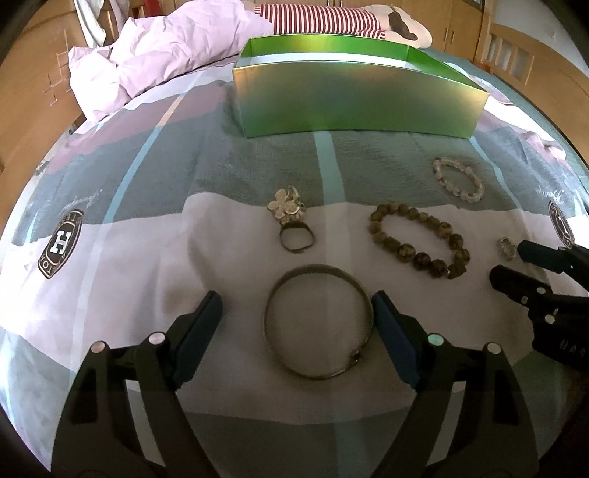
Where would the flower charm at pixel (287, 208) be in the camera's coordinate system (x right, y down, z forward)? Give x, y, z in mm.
-5, -16, 143
